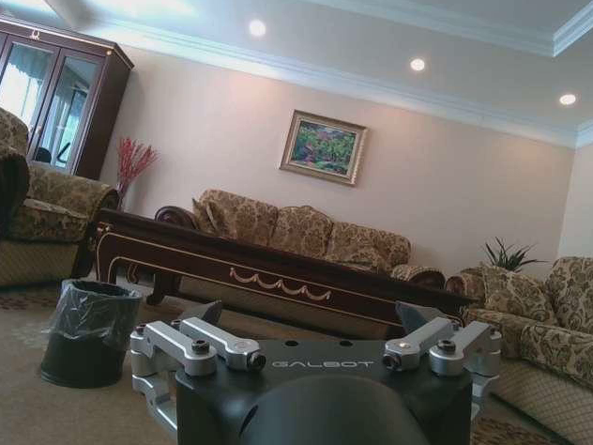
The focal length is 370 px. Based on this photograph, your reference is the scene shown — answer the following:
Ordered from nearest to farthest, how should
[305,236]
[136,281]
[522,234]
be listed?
[136,281] → [305,236] → [522,234]

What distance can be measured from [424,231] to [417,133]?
1027 mm

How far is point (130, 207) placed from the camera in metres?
3.645

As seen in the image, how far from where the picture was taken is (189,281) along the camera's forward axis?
2.596m

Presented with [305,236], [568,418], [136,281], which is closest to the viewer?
[568,418]

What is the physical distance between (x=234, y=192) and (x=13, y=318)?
2485mm

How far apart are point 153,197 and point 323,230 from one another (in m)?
1.764

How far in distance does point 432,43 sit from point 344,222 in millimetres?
1721

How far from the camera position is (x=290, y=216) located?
136.73 inches

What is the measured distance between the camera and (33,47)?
11.223 ft

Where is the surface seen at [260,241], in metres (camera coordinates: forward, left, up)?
(3.238, 0.319, -0.169)

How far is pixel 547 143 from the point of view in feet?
12.682

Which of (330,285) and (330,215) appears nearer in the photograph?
(330,285)

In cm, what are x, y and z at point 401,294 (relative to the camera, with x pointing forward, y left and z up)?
(161.6, -45.9, -31.6)

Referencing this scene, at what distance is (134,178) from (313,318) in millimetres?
2369

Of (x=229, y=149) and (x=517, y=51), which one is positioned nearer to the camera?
(x=517, y=51)

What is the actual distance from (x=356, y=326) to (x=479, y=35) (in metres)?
2.474

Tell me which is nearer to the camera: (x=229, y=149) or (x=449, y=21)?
(x=449, y=21)

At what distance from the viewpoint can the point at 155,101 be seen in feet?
12.584

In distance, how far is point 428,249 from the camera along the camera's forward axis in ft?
12.201

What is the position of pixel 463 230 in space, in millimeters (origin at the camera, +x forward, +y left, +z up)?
(3741, -1702, -81)

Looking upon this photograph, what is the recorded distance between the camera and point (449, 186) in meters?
3.793

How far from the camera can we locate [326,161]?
12.460 feet
